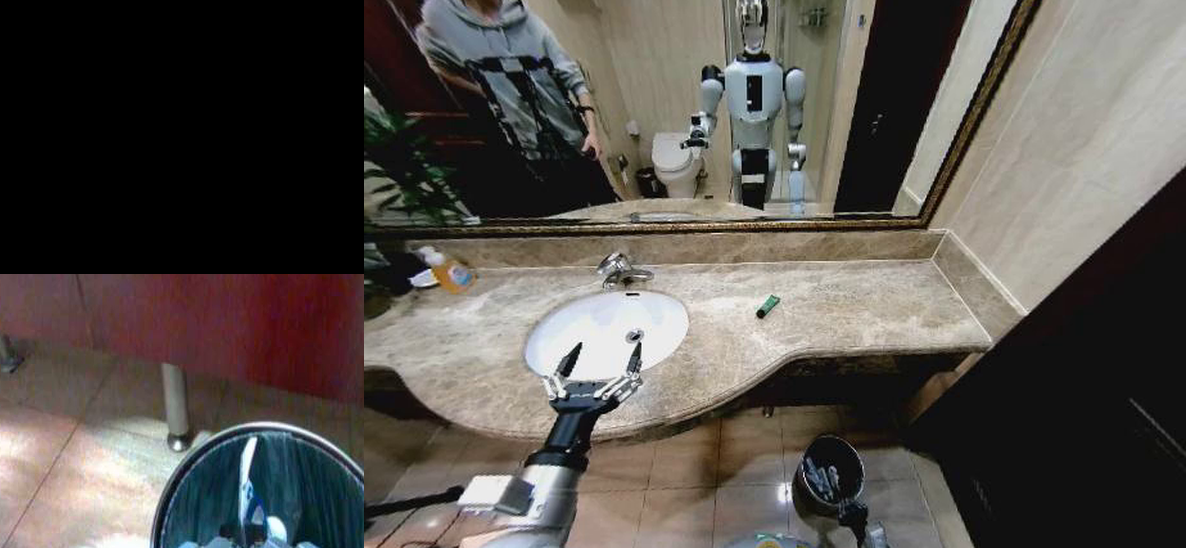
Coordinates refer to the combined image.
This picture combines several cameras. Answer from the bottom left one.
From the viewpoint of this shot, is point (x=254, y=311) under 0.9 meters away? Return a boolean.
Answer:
True
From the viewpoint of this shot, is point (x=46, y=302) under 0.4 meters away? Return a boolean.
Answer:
False
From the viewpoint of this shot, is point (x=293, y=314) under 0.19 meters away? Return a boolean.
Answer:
False
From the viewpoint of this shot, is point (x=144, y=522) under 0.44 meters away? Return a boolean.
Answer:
False
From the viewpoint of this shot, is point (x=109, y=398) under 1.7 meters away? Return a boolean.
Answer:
True
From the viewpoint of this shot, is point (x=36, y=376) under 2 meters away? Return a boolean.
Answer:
True
